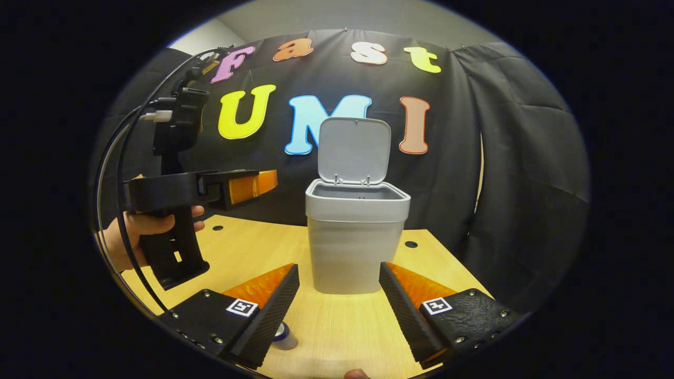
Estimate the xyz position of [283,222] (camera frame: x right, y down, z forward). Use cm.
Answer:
(-25.3, 14.6, 73.4)

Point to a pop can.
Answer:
(285, 337)

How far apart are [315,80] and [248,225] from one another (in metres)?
0.804

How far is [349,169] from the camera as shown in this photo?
1.449 ft

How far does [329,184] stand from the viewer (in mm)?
443

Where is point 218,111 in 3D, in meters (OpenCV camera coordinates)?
(-0.589, -0.466, 0.562)

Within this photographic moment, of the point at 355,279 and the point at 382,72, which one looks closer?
the point at 355,279

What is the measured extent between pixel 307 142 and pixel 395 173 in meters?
0.397

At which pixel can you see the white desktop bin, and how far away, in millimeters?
(358,247), 300 millimeters

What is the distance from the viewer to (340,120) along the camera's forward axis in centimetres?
38.5

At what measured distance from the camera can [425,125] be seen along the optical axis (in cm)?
61.6

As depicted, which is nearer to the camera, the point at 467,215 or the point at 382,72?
the point at 382,72

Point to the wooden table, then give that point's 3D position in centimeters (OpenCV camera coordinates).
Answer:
(253, 252), at (-28.7, 22.3, 47.9)

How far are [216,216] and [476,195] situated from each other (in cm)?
140.4

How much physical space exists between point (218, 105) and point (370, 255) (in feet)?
3.127

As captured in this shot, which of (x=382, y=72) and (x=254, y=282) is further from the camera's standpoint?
(x=382, y=72)

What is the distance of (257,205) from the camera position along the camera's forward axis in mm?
716

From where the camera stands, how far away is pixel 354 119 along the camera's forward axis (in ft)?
1.262

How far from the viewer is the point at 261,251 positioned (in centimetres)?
49.7

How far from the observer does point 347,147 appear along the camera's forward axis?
0.418 metres

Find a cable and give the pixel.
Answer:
[119,173]
